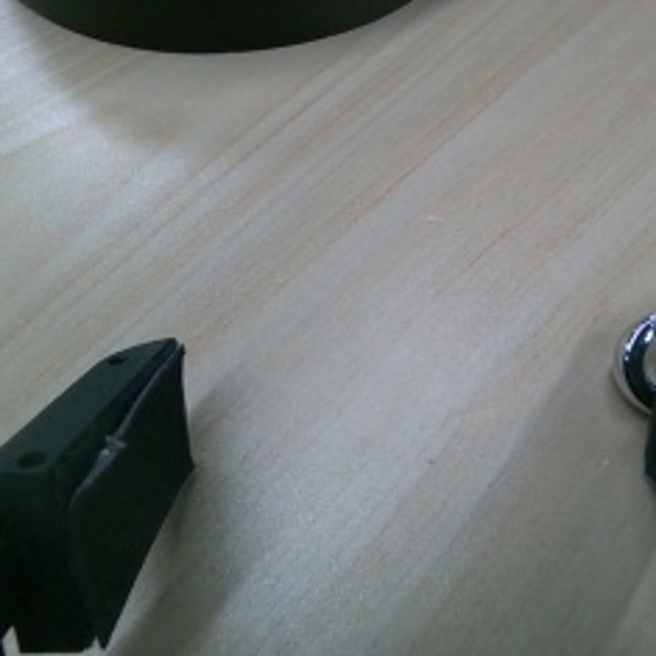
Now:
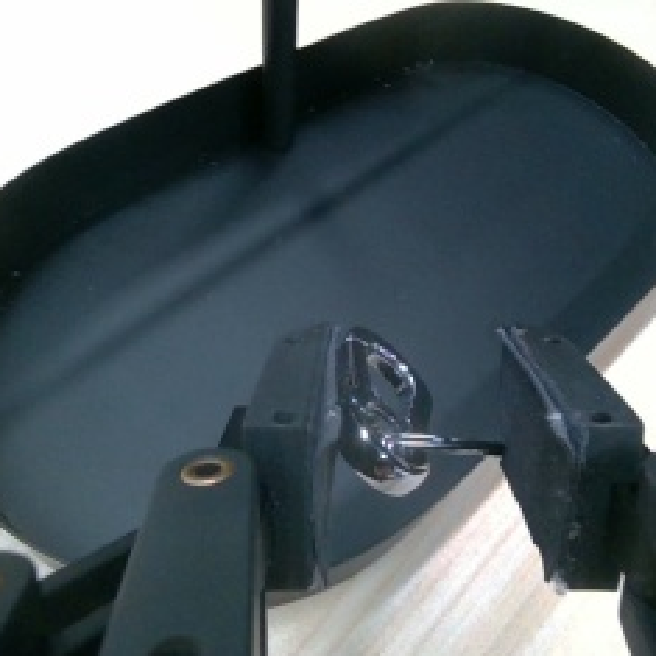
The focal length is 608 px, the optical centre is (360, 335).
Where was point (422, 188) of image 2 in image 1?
out of view
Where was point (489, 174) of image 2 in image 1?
out of view
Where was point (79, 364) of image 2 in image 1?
out of view
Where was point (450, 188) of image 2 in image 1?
out of view
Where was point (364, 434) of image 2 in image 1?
moved
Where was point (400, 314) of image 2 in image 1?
out of view
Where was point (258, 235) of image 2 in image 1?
out of view
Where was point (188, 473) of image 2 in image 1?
on the gripper
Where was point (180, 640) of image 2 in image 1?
on the gripper
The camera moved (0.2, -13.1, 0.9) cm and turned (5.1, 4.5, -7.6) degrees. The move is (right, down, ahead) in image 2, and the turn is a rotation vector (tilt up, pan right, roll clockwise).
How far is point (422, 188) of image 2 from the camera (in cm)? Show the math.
In image 1: out of view, so can't triangulate
Estimated depth ≈ 24.3 cm
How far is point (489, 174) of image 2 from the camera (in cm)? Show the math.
In image 1: out of view, so can't triangulate
Estimated depth ≈ 25.4 cm
